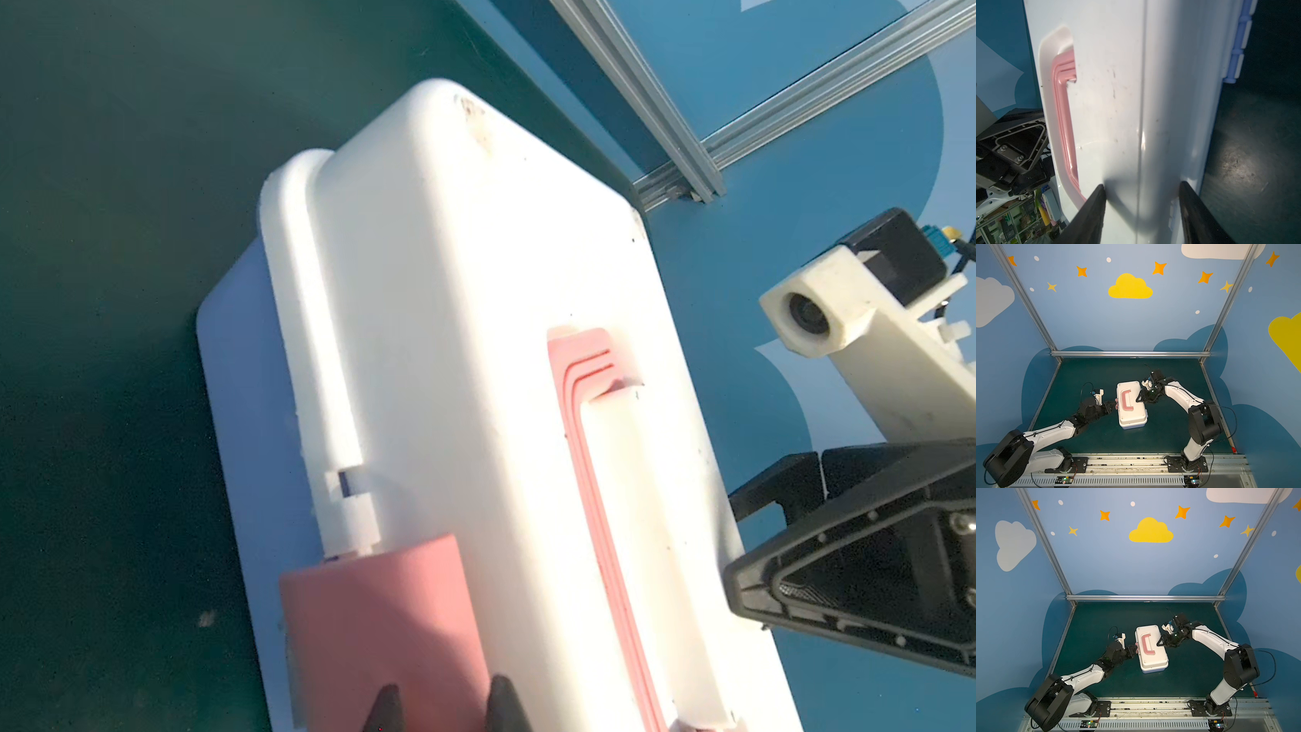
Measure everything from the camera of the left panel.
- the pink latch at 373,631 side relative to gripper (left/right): Left.
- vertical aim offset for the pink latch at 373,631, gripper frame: Up: 0.3 inches.
